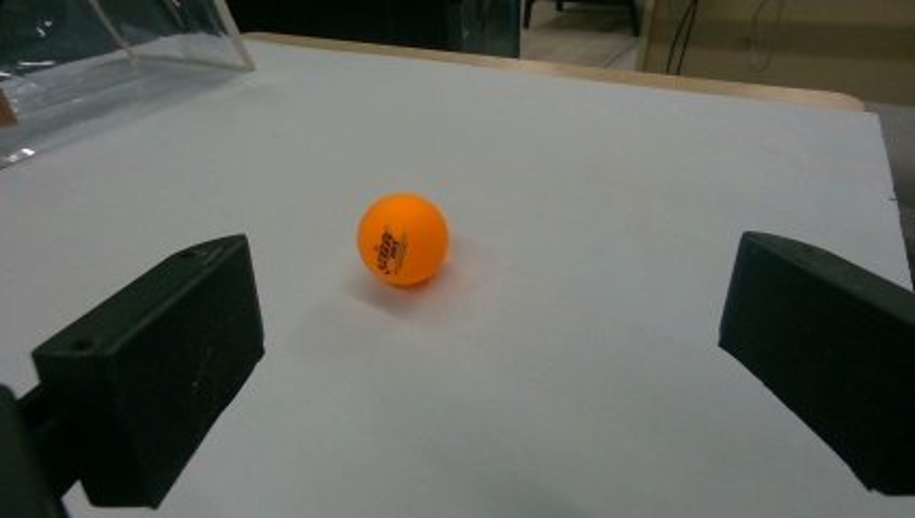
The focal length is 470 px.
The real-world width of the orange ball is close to 37 millimetres.
